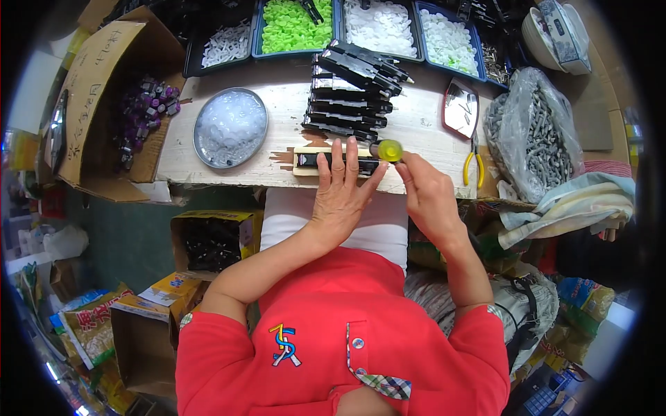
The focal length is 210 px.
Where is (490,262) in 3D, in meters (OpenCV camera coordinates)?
(0.560, 0.209, 0.549)

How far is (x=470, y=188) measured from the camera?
34.0 cm

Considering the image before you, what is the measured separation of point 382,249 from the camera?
1.469ft

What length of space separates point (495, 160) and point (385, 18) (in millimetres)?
349

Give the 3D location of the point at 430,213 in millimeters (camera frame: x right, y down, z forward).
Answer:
(112, 13, 210)

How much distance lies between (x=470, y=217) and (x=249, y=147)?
0.635 meters

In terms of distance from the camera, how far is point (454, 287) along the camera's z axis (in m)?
0.263

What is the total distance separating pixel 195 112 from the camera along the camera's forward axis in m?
0.335

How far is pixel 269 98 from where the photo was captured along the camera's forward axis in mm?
335

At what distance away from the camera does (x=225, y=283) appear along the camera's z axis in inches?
11.04

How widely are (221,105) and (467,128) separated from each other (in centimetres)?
46.4

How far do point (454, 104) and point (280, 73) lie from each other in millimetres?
340

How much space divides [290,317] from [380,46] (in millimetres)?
431

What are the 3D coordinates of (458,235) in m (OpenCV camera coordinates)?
(0.156, 0.041, 0.215)

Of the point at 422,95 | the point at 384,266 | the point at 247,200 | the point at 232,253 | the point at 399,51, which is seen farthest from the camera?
the point at 247,200

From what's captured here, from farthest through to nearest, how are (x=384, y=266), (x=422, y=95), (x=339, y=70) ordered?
1. (x=384, y=266)
2. (x=422, y=95)
3. (x=339, y=70)

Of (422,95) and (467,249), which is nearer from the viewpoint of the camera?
(467,249)

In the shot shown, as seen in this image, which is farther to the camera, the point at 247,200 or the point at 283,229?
the point at 247,200

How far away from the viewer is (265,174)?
1.117 feet

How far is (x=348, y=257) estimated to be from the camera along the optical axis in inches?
15.93

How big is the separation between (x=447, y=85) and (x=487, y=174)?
0.628 feet

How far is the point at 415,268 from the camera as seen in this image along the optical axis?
945mm

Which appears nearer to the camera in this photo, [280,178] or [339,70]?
[339,70]
